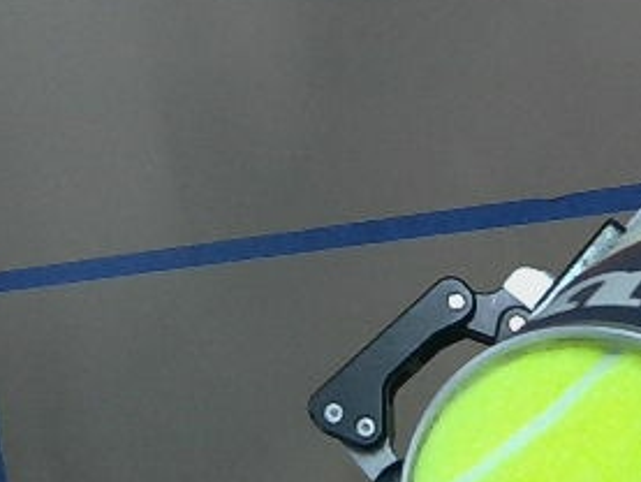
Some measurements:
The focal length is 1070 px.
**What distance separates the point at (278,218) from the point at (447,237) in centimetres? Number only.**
7.9

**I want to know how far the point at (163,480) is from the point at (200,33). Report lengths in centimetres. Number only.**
21.2

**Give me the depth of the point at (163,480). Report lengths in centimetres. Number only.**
52.6

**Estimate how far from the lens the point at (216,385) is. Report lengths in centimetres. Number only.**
50.5

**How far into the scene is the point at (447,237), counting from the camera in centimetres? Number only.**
44.5

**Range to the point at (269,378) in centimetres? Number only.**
49.2

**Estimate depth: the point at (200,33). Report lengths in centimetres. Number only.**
48.0

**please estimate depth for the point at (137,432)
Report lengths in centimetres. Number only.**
52.8

